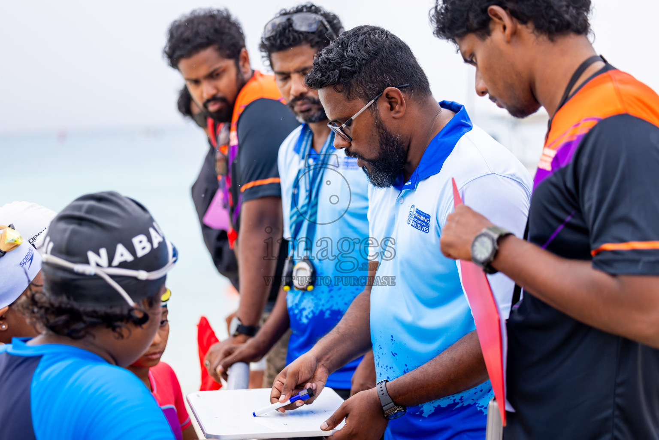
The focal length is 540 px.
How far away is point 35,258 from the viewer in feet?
5.77

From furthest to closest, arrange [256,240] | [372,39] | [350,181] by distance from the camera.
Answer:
[256,240] > [350,181] > [372,39]

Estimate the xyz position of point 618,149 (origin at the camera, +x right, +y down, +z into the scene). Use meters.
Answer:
(0.49, -0.12, 0.91)

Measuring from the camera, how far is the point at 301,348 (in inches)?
89.2

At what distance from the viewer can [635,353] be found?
3.45ft

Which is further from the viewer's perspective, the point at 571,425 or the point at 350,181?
the point at 350,181

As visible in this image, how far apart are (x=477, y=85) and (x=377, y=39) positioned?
500mm

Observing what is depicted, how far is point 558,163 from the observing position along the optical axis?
1.01 meters

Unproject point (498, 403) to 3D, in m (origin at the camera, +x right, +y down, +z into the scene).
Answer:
(0.36, 0.40, 1.16)

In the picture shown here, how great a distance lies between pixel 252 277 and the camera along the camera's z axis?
2562mm

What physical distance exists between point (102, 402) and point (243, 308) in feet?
5.13

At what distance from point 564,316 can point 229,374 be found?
1.57 meters

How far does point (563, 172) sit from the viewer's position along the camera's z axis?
1.00 meters

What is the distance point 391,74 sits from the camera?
65.3 inches

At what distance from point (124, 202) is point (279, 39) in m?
1.55

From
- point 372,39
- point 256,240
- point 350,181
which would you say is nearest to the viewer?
point 372,39

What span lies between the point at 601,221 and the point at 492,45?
455 mm

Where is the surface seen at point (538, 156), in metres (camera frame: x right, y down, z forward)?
(1.63, -0.49, 4.19)

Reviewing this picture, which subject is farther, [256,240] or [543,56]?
[256,240]

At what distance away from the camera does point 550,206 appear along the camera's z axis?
3.41 feet

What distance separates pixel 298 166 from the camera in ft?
7.61

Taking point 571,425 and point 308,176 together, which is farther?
point 308,176

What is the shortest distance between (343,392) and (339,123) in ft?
3.57
